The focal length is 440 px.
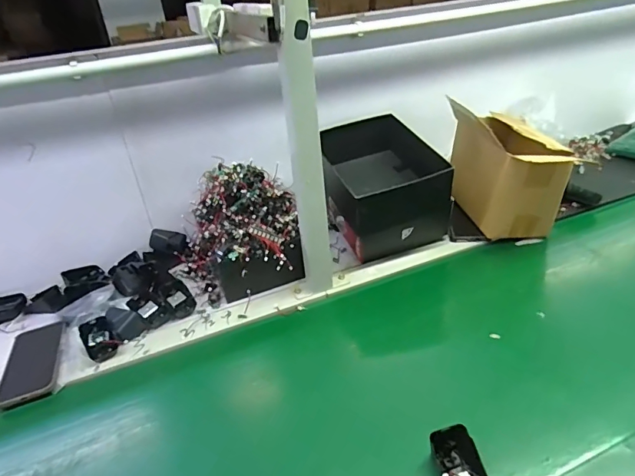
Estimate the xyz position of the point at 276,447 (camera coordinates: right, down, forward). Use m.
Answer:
(-0.064, 0.325, 0.687)

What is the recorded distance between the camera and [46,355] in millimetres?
694

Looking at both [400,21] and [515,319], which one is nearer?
[515,319]

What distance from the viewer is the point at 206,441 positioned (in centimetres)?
65.0

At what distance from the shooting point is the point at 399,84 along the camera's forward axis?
3.385 feet

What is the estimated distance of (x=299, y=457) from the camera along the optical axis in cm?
69.1

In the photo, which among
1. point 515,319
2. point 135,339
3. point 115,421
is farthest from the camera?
point 515,319

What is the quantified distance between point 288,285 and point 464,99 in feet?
2.28

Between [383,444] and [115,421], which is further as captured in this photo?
[383,444]

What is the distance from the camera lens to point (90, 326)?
2.281ft

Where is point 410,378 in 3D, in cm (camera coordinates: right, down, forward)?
(15.7, 23.7, 74.8)

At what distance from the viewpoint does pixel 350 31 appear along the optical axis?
0.84m

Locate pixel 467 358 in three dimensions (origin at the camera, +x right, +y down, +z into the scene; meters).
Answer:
(0.256, 0.204, 0.753)

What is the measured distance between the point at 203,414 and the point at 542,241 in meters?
0.69

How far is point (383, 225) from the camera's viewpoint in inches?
30.66

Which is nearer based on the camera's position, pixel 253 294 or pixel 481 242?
pixel 253 294

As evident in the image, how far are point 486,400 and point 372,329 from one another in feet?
0.70

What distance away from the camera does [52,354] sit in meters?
0.70

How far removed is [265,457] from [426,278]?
16.22 inches

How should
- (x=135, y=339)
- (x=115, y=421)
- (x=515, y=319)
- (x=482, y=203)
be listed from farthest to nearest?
(x=482, y=203) > (x=515, y=319) > (x=135, y=339) > (x=115, y=421)

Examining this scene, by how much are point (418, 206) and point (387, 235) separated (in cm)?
7.9

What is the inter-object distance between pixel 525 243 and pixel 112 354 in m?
0.76

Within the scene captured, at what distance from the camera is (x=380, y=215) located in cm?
75.5
